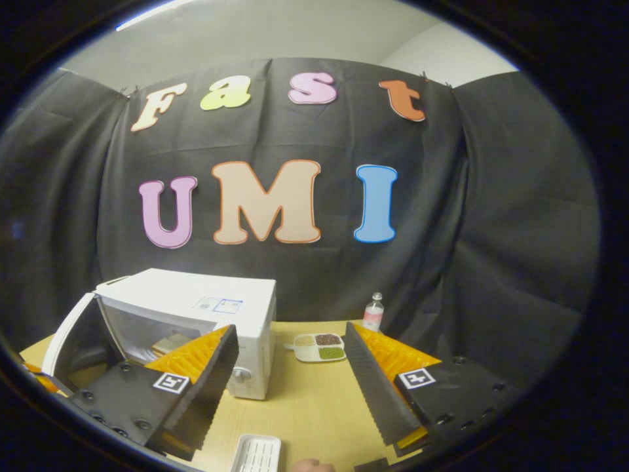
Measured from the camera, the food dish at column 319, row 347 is 561 mm away.
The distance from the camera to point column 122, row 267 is 659 mm.
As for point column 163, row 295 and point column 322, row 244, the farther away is point column 322, row 244.
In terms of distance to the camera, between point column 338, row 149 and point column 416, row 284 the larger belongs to point column 416, row 284.
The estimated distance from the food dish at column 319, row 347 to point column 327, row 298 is 230 mm.
